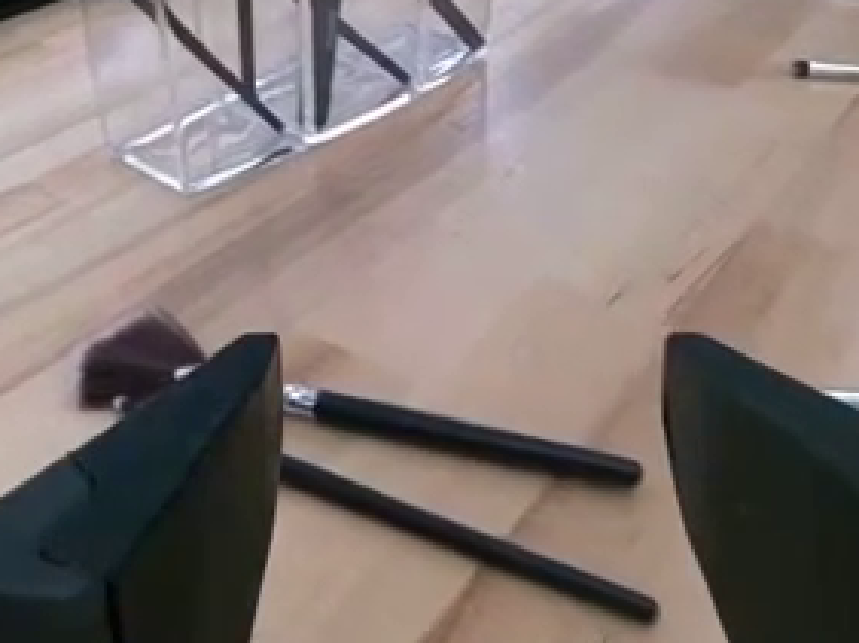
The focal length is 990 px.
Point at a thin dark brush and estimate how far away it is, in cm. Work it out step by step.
Position in the image: (132, 361)
Endpoints: (80, 401), (185, 326)
Size in pixels = sqrt((185 - 80)**2 + (401 - 326)**2) = 129 px
Actual size ~ 3.6 cm
Depth = focal length * actual size / size in pixels = 990 * 3.6 / 129 = 27.6 cm
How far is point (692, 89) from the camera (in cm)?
43.6
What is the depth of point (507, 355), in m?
0.284
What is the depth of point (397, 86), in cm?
42.5
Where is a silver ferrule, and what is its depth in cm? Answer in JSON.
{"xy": [839, 71], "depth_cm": 45.0}
